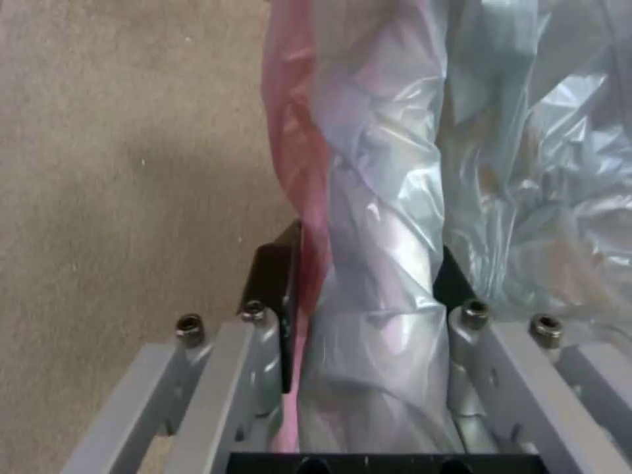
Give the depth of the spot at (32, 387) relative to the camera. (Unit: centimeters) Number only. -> 25.1
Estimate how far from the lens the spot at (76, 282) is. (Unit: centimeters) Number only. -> 27.4
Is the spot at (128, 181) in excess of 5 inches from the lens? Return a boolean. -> True
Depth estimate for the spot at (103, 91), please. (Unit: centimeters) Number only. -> 31.4
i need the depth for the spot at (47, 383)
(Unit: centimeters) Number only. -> 25.4
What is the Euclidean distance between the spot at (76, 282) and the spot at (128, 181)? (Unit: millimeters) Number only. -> 81
